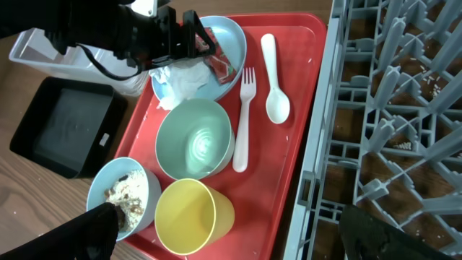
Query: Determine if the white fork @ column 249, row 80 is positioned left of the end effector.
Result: No
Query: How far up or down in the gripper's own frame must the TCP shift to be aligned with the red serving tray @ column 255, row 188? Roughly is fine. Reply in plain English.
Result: Shift 13 centimeters down.
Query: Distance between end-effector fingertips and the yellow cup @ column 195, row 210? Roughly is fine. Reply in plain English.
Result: My estimate: 23 centimeters.
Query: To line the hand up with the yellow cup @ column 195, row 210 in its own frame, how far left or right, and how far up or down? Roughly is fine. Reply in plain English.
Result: In the end effector's frame, pointing the fingers straight at the yellow cup @ column 195, row 210 calls for a shift of 5 centimeters left and 16 centimeters down.
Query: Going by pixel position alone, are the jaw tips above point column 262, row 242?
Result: Yes.
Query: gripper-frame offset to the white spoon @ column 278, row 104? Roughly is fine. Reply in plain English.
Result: It's 7 centimeters right, 4 centimeters down and 25 centimeters forward in the gripper's frame.
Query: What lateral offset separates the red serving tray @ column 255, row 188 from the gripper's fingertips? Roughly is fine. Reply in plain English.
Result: That's 4 centimeters right.
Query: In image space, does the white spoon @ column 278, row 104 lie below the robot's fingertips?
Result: No.
